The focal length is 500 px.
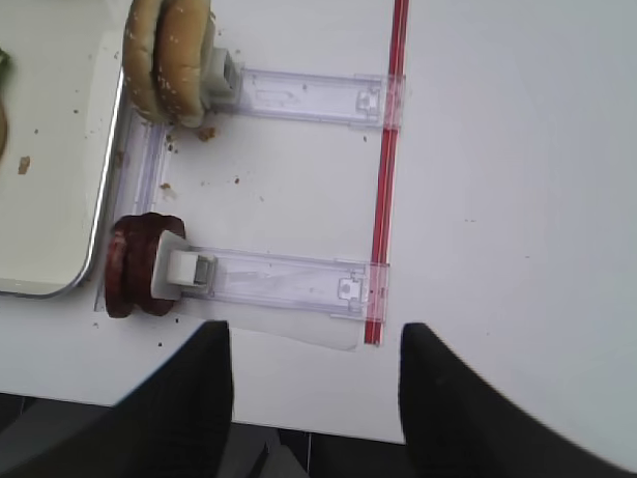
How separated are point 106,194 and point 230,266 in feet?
0.312

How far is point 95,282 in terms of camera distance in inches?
13.43

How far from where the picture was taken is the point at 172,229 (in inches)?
11.89

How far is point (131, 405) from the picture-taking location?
0.083m

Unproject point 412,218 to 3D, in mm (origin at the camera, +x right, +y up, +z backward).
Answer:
(64, 14, -344)

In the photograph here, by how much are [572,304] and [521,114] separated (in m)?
0.132

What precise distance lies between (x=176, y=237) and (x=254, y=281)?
0.063m

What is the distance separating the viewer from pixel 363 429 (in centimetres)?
32.4

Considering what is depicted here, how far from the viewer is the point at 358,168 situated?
35.0cm

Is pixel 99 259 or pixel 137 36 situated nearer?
pixel 137 36

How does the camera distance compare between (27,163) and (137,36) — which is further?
(27,163)

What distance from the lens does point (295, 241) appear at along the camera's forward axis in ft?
1.124

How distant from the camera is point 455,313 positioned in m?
0.334

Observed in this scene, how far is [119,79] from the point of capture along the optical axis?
0.346m

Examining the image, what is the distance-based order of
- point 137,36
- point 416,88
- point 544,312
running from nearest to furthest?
point 137,36 → point 544,312 → point 416,88

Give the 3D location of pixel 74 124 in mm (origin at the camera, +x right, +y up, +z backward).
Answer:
(-173, 81, -357)

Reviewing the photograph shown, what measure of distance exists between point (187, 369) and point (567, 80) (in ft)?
1.165

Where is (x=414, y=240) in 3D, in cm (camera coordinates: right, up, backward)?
(6.5, -0.1, -34.1)

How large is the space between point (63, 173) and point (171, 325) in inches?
5.13

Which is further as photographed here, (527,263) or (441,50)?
(441,50)

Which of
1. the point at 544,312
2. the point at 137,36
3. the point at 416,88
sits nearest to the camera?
the point at 137,36

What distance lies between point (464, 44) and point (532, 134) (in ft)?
0.266

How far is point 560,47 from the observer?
0.359 meters
